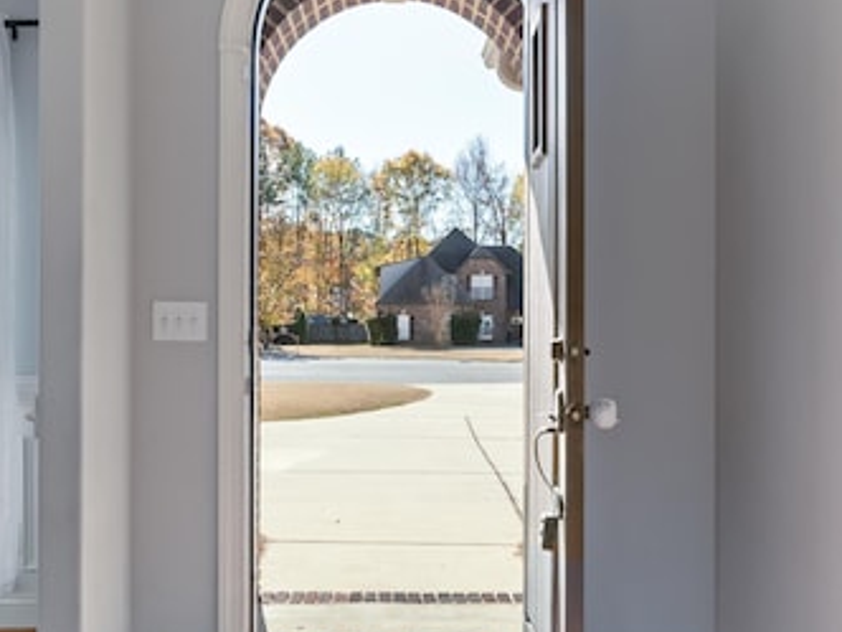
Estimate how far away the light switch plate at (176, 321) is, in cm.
282.2
